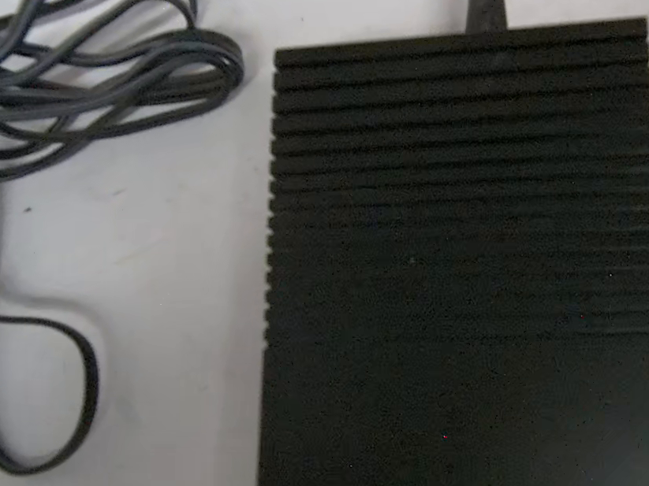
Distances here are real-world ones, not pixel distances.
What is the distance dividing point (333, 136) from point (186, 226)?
0.173 ft

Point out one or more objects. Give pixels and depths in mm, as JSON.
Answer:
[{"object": "black ribbed switch", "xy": [466, 341], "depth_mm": 76}]

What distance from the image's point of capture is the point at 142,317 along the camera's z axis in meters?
0.131

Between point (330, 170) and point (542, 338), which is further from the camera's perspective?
point (330, 170)

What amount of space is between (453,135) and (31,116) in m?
0.101

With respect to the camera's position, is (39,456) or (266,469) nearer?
(266,469)

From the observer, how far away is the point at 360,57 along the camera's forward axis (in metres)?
0.094

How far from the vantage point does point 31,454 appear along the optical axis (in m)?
0.131

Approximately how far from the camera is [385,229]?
8.6 cm

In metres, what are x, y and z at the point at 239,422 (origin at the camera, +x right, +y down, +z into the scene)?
(-0.017, 0.036, 0.117)

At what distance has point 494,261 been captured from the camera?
7.8cm

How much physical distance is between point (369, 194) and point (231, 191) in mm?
52

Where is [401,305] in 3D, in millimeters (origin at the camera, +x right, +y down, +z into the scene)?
(12, 9, 81)

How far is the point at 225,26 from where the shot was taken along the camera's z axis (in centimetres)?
14.6

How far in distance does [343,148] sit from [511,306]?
38 mm

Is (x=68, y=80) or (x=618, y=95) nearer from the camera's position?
(x=618, y=95)

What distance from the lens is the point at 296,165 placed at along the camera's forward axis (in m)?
0.094

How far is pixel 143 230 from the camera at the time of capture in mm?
137
